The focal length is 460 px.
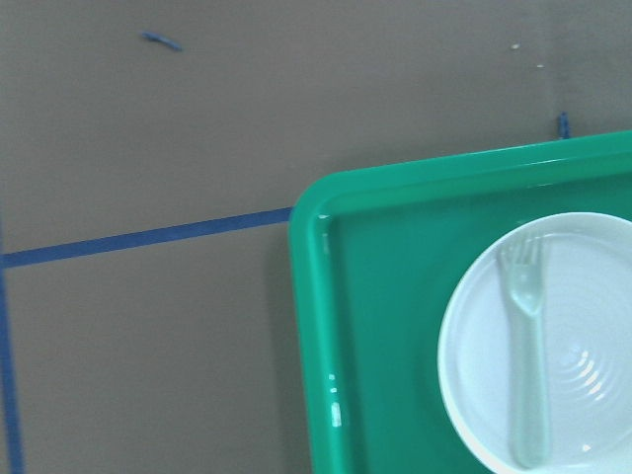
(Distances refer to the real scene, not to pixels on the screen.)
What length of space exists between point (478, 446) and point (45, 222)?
33.0cm

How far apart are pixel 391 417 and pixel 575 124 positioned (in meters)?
0.247

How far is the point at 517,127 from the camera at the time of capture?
1.082ft

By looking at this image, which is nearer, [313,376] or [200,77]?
[313,376]

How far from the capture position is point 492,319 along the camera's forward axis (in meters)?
0.315

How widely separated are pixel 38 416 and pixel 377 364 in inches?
9.28

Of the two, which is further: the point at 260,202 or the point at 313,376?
the point at 260,202

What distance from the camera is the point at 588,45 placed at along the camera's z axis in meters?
0.333

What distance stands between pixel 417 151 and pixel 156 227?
0.626ft

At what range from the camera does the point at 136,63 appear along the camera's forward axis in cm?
32.1

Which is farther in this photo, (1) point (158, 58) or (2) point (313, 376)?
(1) point (158, 58)

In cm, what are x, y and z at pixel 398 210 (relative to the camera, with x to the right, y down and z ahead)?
(5.8, -2.0, 32.4)

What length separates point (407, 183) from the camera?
0.297m

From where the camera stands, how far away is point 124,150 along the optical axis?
0.319 m

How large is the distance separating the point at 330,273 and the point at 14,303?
21.8 centimetres

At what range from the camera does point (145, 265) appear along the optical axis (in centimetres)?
31.8

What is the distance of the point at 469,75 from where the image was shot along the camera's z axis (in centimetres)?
32.9

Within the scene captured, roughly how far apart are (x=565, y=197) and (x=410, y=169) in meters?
0.122

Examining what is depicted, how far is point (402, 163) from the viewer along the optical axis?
296mm

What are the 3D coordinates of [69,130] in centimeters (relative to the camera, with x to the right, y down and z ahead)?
(-17.1, -7.5, 31.9)

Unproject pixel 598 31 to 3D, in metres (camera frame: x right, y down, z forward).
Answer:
(0.207, -0.152, 0.333)
